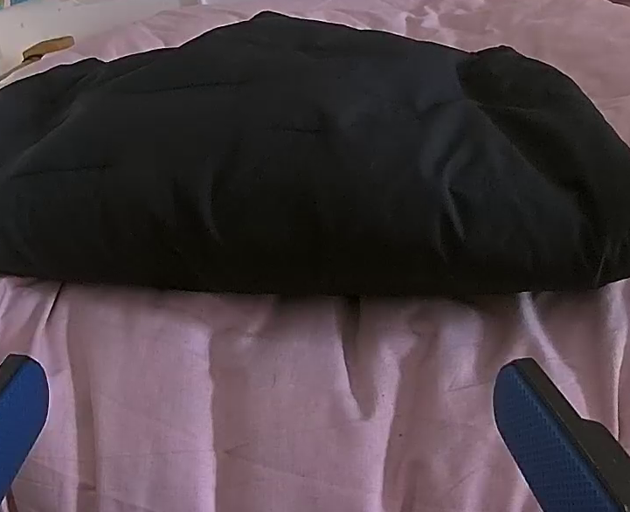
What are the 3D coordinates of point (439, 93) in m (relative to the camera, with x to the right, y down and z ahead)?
(0.076, -0.097, 0.309)

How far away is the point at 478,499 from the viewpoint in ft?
0.68

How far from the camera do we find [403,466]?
0.22m

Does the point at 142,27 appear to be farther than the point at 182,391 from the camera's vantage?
Yes

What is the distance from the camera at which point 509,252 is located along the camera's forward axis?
0.22m

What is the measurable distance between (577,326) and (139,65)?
319mm

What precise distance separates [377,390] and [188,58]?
0.23 m

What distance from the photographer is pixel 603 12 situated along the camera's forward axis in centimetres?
58.4

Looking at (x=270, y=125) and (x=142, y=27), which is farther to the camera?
(x=142, y=27)

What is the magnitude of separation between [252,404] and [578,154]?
0.646 feet

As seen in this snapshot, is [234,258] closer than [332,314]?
Yes

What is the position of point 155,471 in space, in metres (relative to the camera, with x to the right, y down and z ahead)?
(-0.073, 0.103, 0.232)

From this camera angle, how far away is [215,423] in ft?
0.80

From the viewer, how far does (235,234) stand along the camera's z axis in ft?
0.81

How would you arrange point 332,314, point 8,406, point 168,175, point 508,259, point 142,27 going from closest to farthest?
point 8,406
point 508,259
point 168,175
point 332,314
point 142,27

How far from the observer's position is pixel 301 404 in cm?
24.5

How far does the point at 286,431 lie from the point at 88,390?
10.8 centimetres

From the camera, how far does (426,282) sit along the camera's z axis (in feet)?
0.79

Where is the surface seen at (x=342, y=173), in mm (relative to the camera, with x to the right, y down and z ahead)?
(13, -36, 236)

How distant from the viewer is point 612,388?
0.714 feet

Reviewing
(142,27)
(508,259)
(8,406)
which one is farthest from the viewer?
(142,27)

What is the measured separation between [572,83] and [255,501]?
0.31 m

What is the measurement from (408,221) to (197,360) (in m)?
0.13
